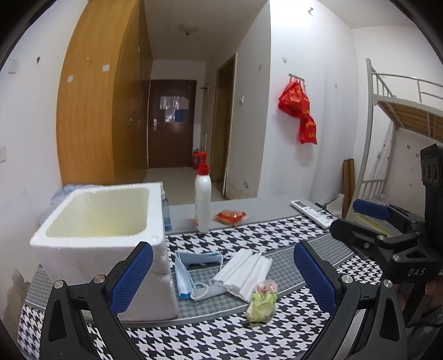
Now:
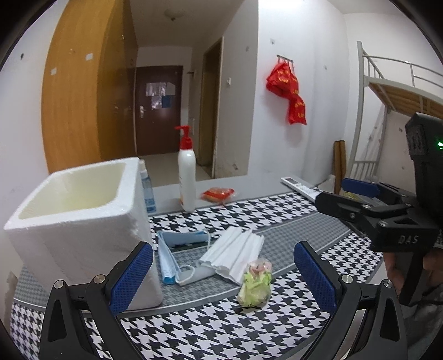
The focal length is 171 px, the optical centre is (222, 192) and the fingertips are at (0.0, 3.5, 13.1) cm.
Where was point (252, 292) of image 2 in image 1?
[259, 309]
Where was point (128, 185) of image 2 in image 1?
[156, 216]
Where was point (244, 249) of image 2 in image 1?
[253, 270]
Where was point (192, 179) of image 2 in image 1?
[208, 202]
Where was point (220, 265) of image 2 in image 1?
[231, 284]
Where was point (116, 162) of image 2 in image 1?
[139, 186]
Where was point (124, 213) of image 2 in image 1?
[157, 243]
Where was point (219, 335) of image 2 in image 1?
[227, 345]
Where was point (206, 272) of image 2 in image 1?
[218, 290]
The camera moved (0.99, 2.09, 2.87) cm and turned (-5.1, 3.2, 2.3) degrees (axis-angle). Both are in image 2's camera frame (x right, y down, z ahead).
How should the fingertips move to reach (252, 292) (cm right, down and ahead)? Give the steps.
Same point in image 1: (259, 309)
Lens distortion: too large to triangulate
Depth ≈ 19.3 cm
Right of the camera ≈ 3.9 cm
Down from the camera ≈ 13.0 cm
From the fingertips = (right, down, depth) − fingertips = (3.9, 13.0, 19.3) − (0.0, 3.5, 13.1) = (3.9, 9.5, 6.2) cm
Would the fingertips close on that exact spot? no
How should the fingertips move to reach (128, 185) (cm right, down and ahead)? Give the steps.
Same point in image 1: (156, 216)
Lens distortion: too large to triangulate
Depth ≈ 15.9 cm
Right of the camera ≈ -9.8 cm
Down from the camera ≈ -0.7 cm
From the fingertips = (right, down, depth) − fingertips = (-9.8, -0.7, 15.9) − (0.0, 3.5, 13.1) = (-9.8, -4.2, 2.8) cm
Would the fingertips close on that exact spot? no
